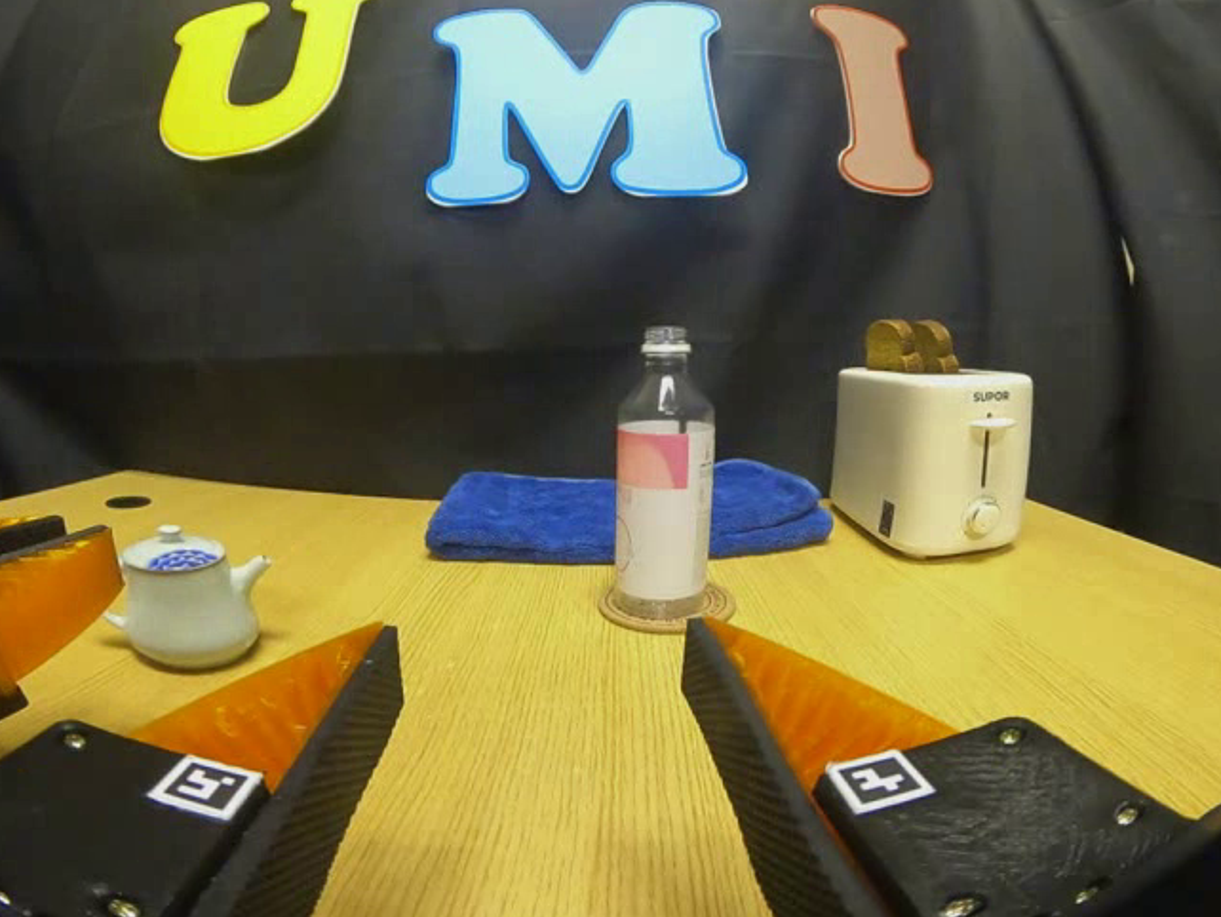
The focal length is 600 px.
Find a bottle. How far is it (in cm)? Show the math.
Location: (664, 411)
Opposite edges: (617, 471), (712, 474)
Apparent size = √((712 - 617)² + (474 - 471)²) = 95 px
Actual size ≈ 5.6 cm
Distance from the camera = focal length × actual size / apparent size = 600 × 5.6 / 95 = 35.4 cm
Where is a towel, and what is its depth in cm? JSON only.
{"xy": [512, 516], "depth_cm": 50.0}
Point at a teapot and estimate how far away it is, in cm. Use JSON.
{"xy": [193, 617], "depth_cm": 24.9}
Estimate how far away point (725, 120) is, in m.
0.634
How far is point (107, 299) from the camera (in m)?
0.638
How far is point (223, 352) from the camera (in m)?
0.658
